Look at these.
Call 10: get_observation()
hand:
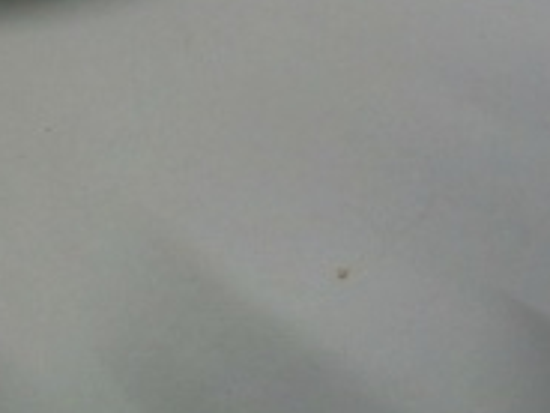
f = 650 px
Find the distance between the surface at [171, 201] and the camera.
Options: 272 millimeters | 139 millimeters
139 millimeters
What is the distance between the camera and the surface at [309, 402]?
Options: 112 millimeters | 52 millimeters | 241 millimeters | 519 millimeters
112 millimeters
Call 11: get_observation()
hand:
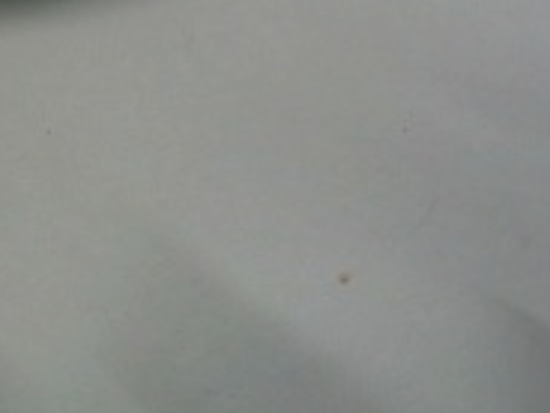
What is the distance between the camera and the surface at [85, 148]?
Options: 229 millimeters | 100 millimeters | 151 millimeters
151 millimeters
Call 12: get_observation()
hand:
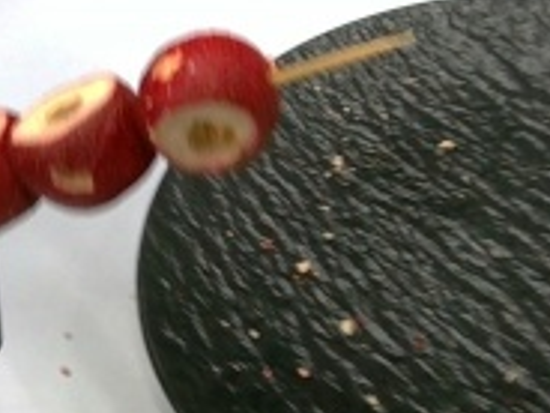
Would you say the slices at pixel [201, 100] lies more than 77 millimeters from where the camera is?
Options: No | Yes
Yes
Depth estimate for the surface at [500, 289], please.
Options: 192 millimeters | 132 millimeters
192 millimeters
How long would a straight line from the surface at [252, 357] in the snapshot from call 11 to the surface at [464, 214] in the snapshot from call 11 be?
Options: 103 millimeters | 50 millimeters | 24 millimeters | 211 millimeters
50 millimeters
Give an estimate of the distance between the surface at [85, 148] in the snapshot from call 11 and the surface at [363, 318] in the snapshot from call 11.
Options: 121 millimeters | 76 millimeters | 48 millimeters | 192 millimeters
76 millimeters
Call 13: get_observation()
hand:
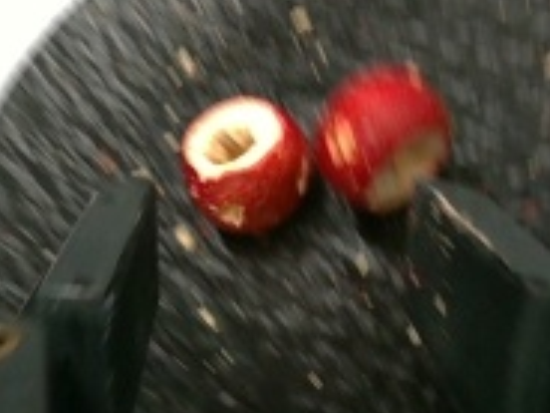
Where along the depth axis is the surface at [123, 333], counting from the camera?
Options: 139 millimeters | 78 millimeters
78 millimeters
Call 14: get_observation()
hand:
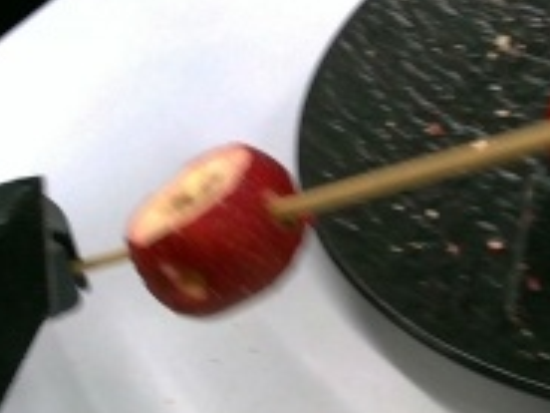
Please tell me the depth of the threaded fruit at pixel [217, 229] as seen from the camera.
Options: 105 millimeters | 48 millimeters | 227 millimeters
105 millimeters
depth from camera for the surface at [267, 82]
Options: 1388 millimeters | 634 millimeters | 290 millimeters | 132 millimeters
290 millimeters
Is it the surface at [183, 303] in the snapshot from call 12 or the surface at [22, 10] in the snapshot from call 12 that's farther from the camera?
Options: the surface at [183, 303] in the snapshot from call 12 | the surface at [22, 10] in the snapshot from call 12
the surface at [22, 10] in the snapshot from call 12
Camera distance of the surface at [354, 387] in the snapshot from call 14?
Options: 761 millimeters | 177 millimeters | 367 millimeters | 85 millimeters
177 millimeters
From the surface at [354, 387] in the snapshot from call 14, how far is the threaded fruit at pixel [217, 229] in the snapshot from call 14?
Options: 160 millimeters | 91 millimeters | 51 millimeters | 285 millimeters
91 millimeters
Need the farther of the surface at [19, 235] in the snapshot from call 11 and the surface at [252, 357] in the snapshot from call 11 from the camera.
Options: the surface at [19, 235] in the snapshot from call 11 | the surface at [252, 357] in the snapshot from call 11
the surface at [19, 235] in the snapshot from call 11
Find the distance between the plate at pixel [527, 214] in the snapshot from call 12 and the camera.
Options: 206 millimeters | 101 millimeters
206 millimeters
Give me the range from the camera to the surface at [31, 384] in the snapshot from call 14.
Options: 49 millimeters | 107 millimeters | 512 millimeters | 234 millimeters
234 millimeters
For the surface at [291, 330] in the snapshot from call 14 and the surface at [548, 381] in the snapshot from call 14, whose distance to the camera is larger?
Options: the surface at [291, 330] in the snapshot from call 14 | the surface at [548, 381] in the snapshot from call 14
the surface at [291, 330] in the snapshot from call 14
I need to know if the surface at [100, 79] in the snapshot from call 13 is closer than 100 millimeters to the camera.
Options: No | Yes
No
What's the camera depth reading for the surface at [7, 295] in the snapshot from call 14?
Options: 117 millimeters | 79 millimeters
79 millimeters
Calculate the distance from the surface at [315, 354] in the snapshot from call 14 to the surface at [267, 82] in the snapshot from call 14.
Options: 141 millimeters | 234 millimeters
141 millimeters
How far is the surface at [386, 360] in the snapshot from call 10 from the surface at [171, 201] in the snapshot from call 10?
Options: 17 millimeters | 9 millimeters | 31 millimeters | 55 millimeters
55 millimeters
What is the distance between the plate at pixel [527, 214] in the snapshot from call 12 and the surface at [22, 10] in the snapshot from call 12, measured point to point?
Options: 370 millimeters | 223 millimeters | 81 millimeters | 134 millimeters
370 millimeters
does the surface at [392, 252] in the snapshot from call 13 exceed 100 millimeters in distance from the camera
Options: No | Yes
Yes
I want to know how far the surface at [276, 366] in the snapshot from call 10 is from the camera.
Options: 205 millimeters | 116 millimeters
116 millimeters
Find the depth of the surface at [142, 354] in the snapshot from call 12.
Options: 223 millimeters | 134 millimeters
223 millimeters
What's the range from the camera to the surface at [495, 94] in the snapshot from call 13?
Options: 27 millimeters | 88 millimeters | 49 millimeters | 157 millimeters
157 millimeters
